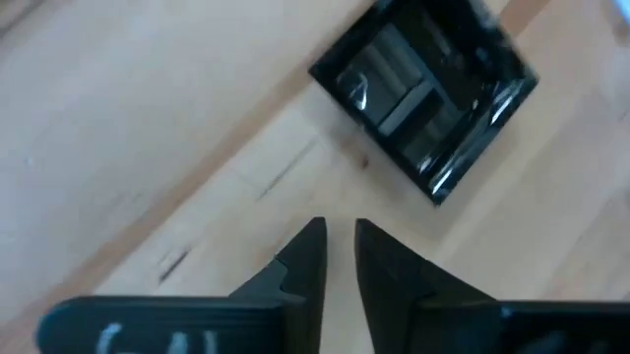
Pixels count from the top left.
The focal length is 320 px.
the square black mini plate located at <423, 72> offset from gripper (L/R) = right: 0.026 metres
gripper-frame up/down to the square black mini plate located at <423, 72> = up: 0.053 metres
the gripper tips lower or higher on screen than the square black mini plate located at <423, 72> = lower
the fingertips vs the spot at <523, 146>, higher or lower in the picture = lower
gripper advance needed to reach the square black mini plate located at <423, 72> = 0.018 metres
